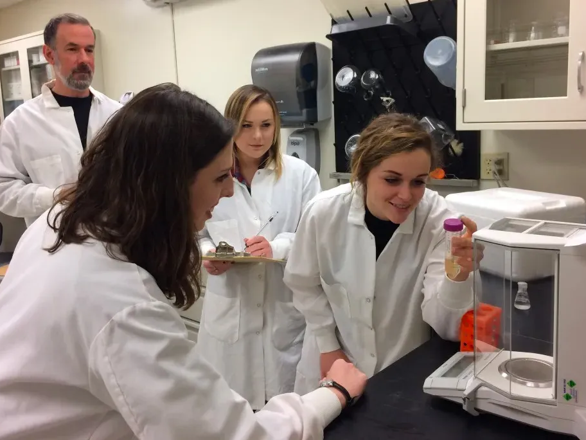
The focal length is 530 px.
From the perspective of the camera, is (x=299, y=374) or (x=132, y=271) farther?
(x=299, y=374)

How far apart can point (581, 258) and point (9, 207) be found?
215 cm

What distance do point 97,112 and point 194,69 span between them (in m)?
0.97

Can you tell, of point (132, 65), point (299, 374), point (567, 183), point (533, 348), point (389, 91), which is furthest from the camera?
point (132, 65)

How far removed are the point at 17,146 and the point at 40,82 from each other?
2.14 m

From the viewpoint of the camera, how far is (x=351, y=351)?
1.43 meters

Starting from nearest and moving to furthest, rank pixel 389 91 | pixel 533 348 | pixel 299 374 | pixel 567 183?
pixel 533 348
pixel 299 374
pixel 567 183
pixel 389 91

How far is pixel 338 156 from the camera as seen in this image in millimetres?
2510

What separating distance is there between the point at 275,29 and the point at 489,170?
133 centimetres

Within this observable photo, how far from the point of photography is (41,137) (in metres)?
2.23

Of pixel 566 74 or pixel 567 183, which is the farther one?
pixel 567 183

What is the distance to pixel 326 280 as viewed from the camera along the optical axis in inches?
58.1

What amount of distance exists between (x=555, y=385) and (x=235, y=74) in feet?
8.02

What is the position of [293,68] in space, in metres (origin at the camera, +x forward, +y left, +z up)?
(2.35, 0.00, 0.67)

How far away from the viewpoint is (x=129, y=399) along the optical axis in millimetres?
692

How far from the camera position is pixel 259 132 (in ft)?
5.97

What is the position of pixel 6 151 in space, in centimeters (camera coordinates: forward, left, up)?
(223, 120, 29)

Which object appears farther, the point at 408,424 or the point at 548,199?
the point at 548,199

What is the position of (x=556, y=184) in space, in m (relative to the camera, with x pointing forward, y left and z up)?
(1.95, -0.97, 0.13)

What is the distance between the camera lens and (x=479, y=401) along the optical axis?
945mm

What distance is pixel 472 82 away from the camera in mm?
1795

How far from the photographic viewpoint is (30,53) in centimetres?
394

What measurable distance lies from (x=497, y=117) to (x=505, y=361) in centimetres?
98
